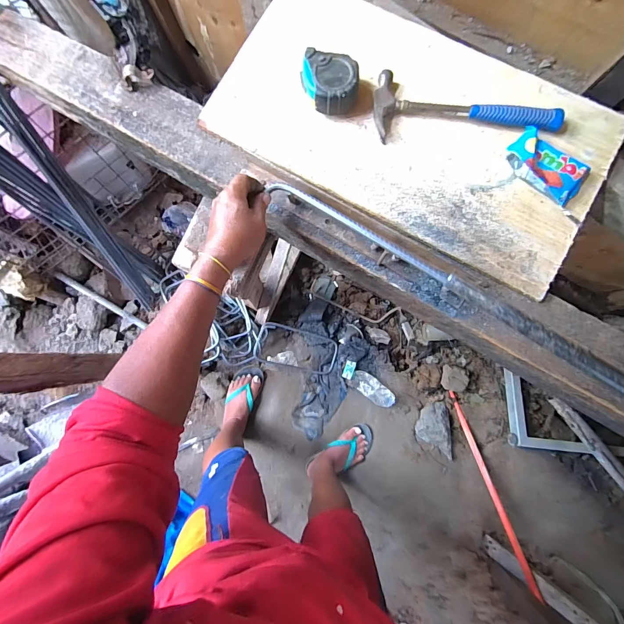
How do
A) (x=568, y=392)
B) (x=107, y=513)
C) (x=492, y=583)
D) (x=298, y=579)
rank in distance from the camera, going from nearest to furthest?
(x=107, y=513), (x=298, y=579), (x=568, y=392), (x=492, y=583)

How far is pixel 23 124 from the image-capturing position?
73.6cm

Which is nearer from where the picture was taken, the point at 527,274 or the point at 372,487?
the point at 527,274

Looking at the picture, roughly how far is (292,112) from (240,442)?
0.879 m

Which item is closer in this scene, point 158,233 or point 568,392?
point 568,392

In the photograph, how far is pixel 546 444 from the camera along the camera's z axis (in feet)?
3.827

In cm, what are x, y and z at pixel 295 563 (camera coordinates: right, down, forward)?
(-1.9, 29.7, 40.4)

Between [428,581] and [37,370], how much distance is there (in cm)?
131.4

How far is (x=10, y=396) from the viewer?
1.236 metres

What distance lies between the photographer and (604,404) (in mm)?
468

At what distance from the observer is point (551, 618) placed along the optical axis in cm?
81.9

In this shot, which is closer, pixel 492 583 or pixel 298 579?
pixel 298 579

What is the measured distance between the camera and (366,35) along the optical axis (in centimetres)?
53.6

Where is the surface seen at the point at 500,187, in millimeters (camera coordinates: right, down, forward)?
(277, -182, 502)

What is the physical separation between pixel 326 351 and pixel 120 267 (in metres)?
0.765

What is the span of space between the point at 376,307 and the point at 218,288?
104.3 centimetres

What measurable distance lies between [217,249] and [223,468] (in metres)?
0.563

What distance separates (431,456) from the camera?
1.202 meters

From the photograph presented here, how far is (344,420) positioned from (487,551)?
23.93 inches

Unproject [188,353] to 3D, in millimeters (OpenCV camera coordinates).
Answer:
(-129, 43, 358)

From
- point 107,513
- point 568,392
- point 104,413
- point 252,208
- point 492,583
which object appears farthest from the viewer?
point 492,583

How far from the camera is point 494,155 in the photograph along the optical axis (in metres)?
0.507

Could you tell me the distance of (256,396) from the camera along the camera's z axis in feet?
4.040
